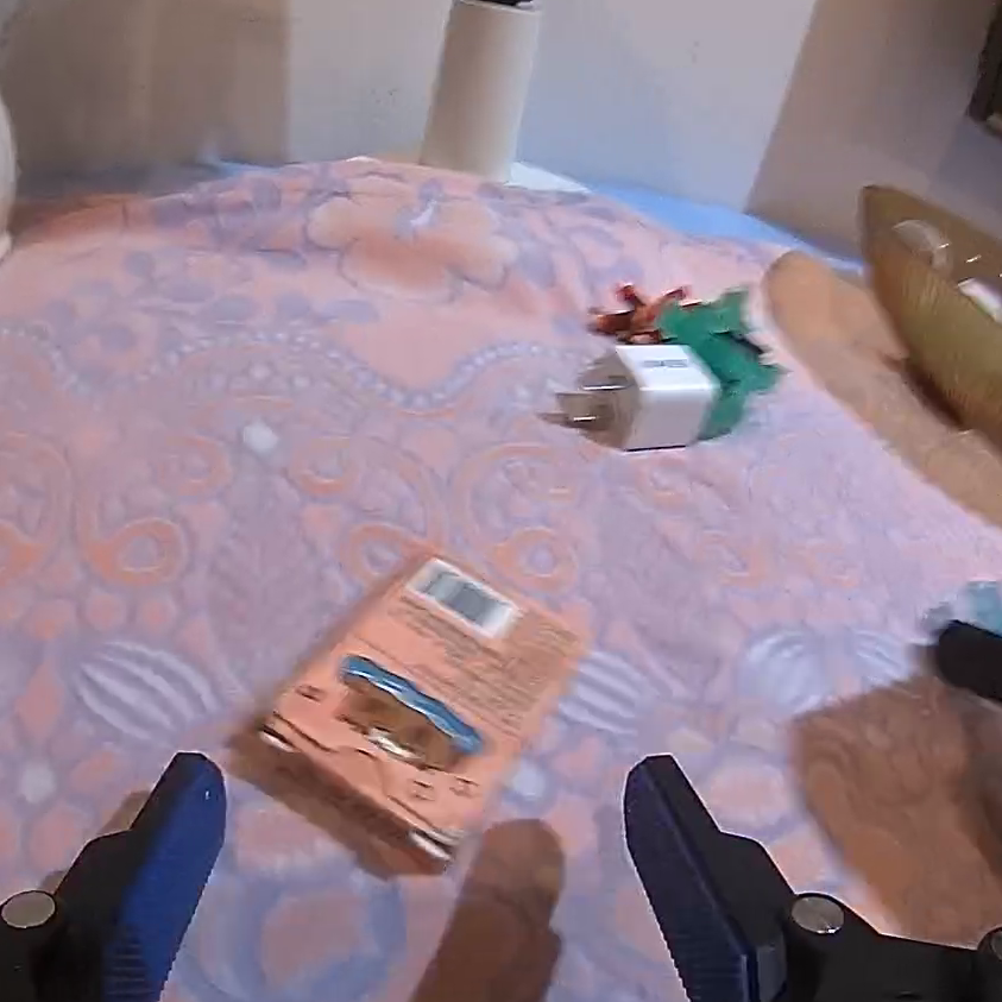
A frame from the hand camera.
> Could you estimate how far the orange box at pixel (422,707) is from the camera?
14.3 cm
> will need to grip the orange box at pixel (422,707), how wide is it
4.3 cm
